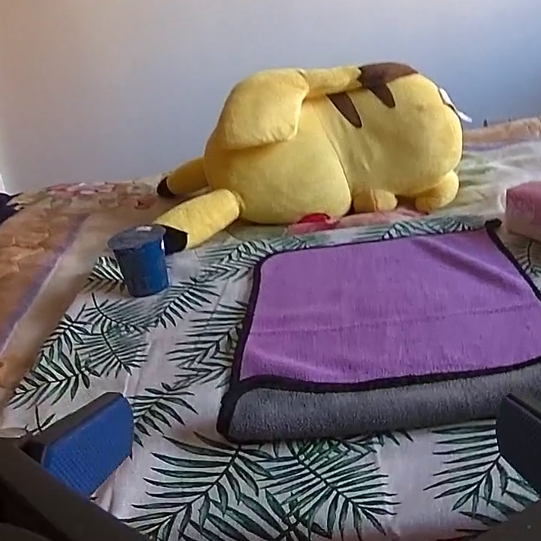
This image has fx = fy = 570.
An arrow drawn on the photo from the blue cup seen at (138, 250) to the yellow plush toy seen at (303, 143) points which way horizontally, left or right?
right
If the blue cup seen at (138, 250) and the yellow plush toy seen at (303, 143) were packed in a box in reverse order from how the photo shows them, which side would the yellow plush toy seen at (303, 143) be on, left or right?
left
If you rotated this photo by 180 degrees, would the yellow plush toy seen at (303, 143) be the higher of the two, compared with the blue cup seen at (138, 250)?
no
